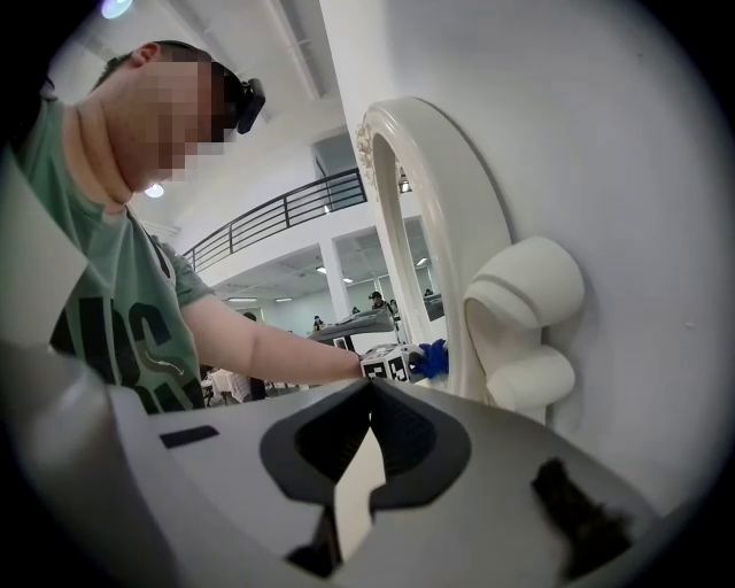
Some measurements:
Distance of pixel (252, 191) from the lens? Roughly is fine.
307 centimetres.
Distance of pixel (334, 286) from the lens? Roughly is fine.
287 centimetres.
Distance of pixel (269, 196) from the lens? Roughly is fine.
309 centimetres.
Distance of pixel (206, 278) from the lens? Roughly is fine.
331 centimetres.
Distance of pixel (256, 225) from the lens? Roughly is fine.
315 centimetres.
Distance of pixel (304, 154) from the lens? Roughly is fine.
292 centimetres.
